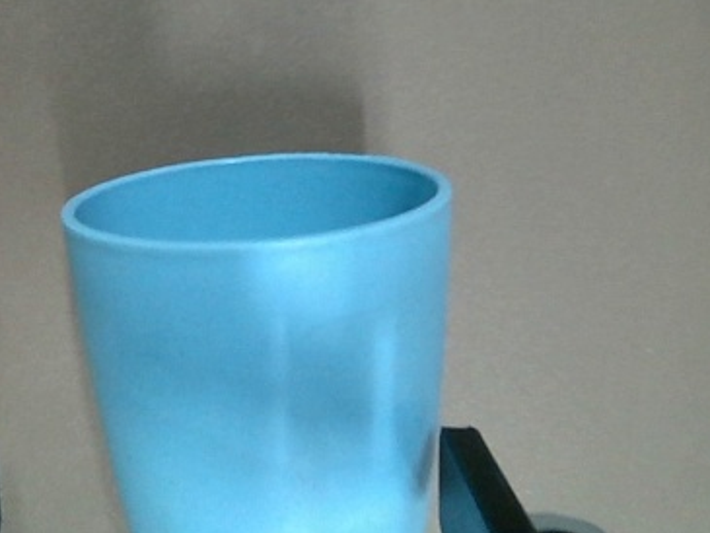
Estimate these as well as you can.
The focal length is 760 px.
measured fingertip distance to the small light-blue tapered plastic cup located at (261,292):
5.9 cm
